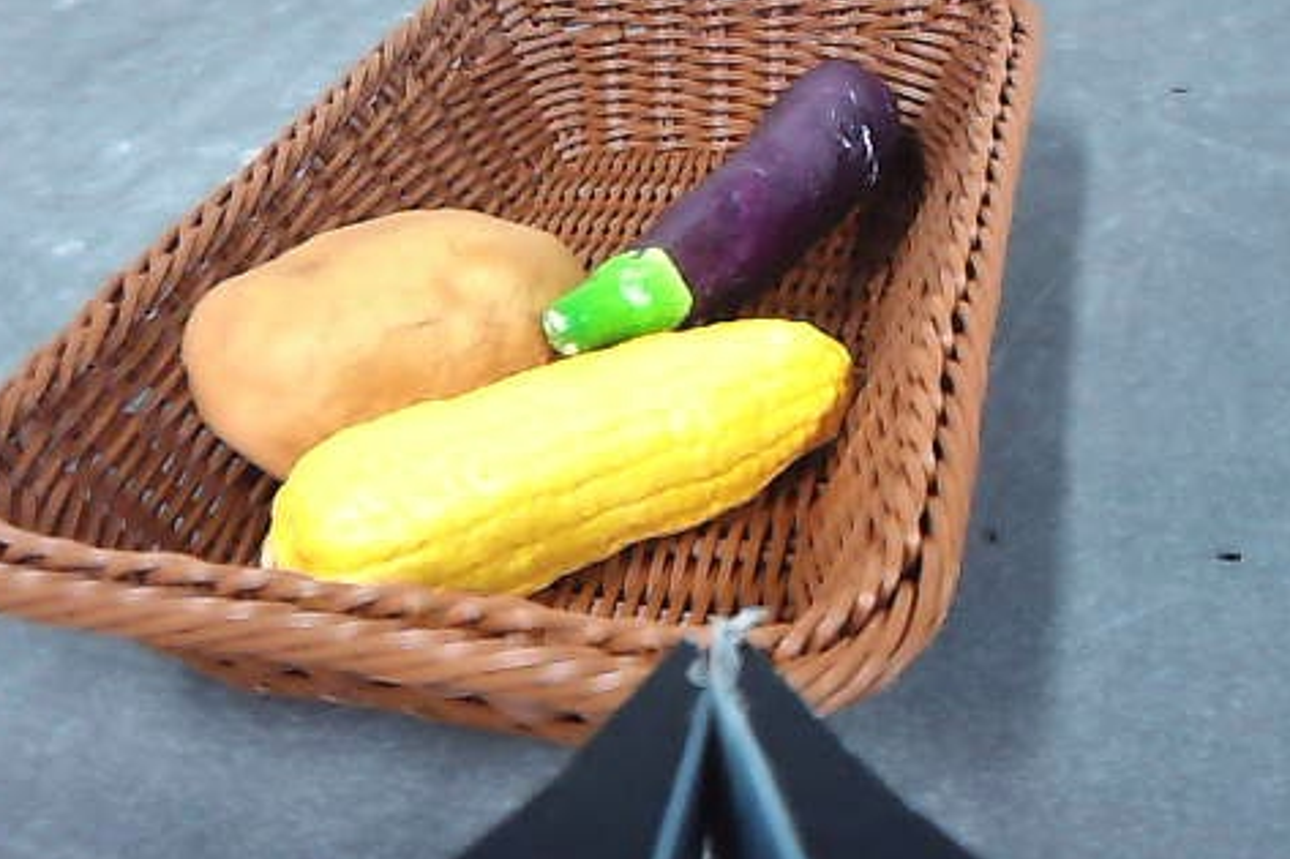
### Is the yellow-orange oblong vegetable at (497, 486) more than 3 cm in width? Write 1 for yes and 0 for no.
1

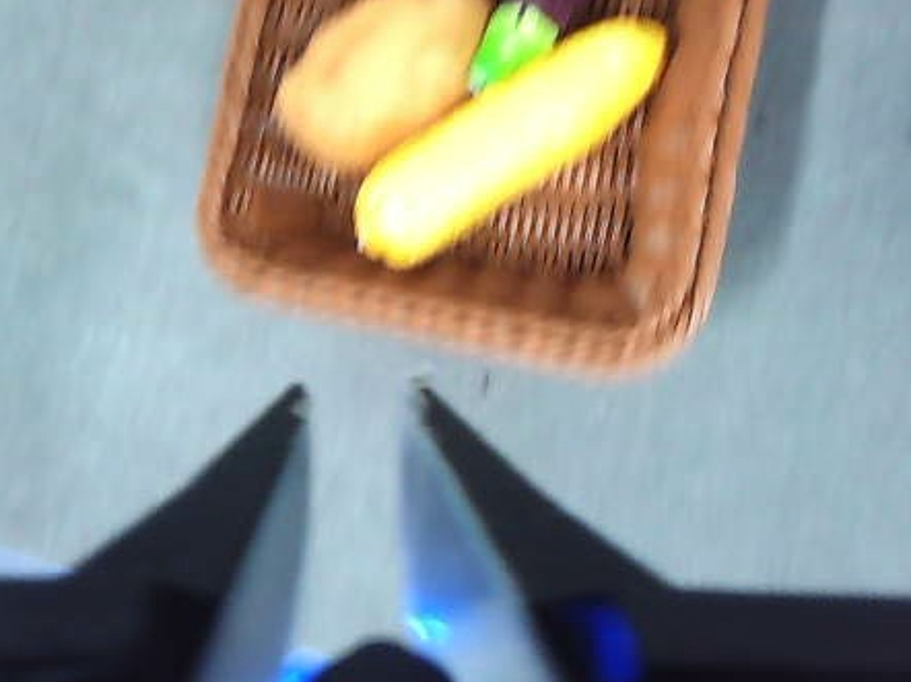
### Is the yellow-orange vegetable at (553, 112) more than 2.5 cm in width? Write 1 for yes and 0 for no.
1

